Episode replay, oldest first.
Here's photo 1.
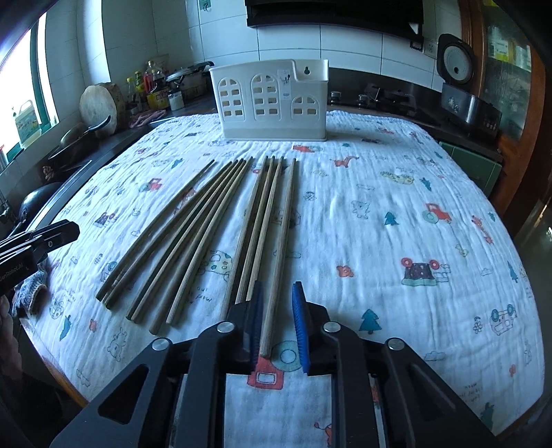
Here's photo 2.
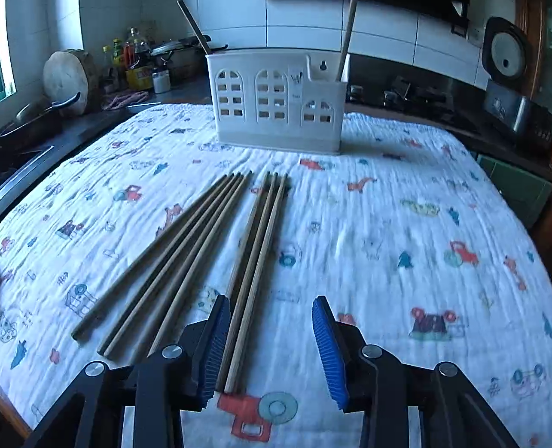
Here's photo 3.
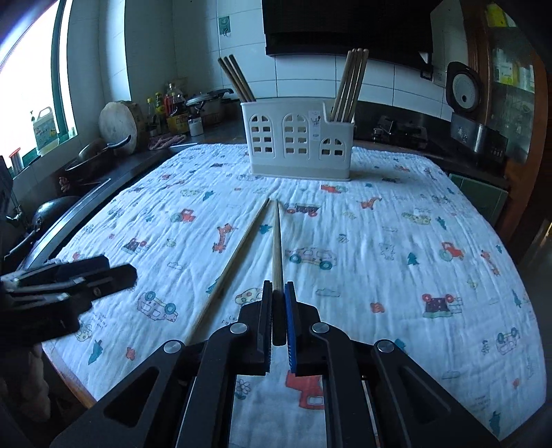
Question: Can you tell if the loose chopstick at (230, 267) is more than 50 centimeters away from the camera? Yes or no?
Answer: no

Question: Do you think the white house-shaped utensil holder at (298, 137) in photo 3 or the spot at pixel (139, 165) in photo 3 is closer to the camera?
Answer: the white house-shaped utensil holder at (298, 137) in photo 3

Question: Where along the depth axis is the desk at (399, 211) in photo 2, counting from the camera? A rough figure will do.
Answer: 26 centimeters

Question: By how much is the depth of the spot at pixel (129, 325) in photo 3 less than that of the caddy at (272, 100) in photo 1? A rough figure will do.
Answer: 13 centimeters

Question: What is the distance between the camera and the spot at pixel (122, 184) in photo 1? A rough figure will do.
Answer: 29 centimeters

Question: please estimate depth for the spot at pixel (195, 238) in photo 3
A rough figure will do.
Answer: 26 centimeters

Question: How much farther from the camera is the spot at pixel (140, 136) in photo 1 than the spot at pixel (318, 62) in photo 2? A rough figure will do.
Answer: 34 centimeters

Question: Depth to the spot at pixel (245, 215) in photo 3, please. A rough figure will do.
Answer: 29 centimeters

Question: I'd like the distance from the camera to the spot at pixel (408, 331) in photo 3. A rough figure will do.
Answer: 14 centimeters

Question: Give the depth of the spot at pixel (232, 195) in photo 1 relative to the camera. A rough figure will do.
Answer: 23 centimeters

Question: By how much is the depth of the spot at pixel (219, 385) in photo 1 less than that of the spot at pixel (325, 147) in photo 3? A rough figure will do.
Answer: 28 centimeters

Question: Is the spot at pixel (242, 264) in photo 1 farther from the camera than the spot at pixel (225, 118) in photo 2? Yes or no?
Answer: no

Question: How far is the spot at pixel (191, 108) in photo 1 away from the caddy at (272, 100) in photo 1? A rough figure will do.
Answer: 65 centimeters

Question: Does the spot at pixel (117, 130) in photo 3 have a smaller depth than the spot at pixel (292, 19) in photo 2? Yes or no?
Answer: yes

